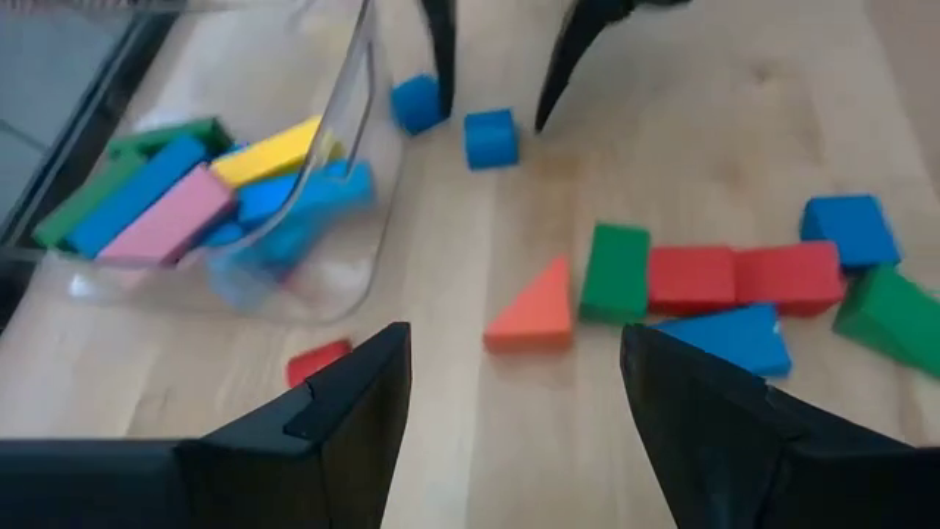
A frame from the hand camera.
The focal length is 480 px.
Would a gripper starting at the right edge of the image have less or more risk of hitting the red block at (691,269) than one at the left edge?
More
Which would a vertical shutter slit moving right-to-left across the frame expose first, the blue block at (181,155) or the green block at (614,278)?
The green block
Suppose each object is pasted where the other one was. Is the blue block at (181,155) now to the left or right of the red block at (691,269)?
Right
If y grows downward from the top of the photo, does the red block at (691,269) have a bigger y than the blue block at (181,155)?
Yes
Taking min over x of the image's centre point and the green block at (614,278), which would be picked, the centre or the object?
The centre
